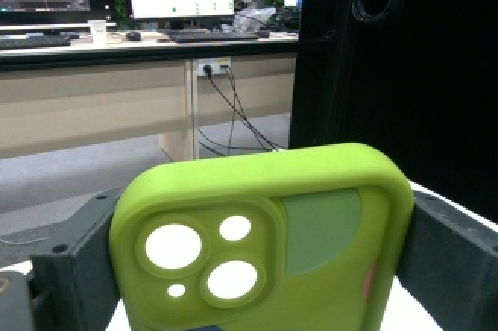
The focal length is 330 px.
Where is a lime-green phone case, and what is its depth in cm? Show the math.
Position in the image: (257, 239)
Opposite edges: (111, 253), (398, 253)
Apparent span = 398 - 111 = 287 px
Physical span ≈ 7.5 cm
Depth = focal length * physical span / apparent span = 330 * 7.5 / 287 = 8.6 cm
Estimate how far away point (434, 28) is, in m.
1.021
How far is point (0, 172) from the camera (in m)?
1.982
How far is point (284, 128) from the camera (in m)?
2.545
